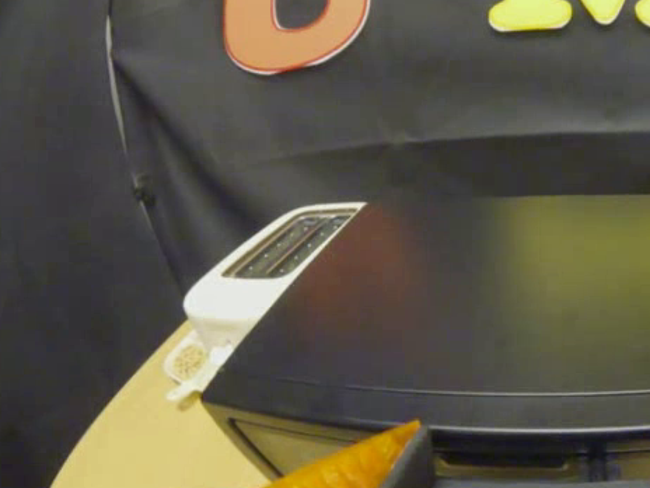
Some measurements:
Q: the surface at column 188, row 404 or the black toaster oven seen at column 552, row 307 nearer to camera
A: Looks like the black toaster oven seen at column 552, row 307.
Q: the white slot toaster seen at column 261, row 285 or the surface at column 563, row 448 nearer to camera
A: Looks like the surface at column 563, row 448.
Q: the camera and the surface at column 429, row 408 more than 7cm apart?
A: Yes
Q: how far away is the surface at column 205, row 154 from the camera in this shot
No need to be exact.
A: The depth is 88cm.
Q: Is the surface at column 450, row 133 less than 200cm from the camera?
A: Yes
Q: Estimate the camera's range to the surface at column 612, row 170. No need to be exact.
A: That's 52cm.
